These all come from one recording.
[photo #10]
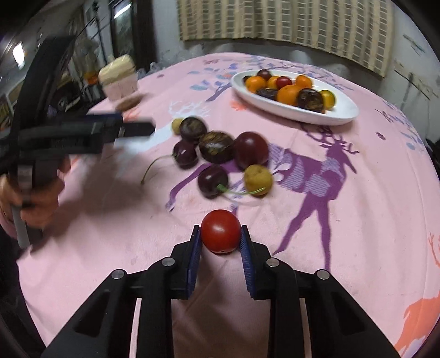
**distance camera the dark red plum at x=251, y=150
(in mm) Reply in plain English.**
Somewhere near 154 millimetres.

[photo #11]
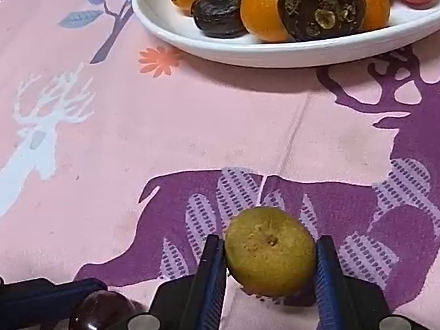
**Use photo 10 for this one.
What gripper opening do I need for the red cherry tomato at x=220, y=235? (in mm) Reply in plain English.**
roughly 27 millimetres

